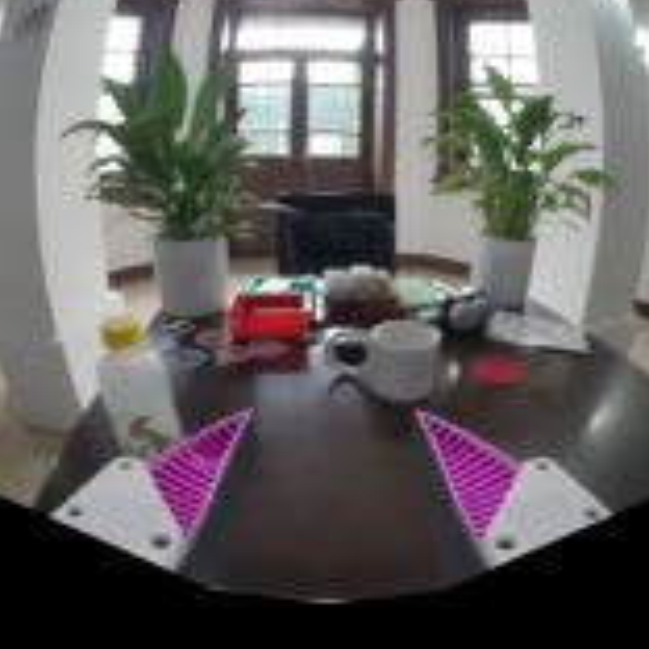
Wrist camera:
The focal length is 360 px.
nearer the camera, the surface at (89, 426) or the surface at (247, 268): the surface at (89, 426)
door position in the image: (301, 93)
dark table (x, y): (330, 526)
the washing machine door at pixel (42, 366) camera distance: no washing machine door visible
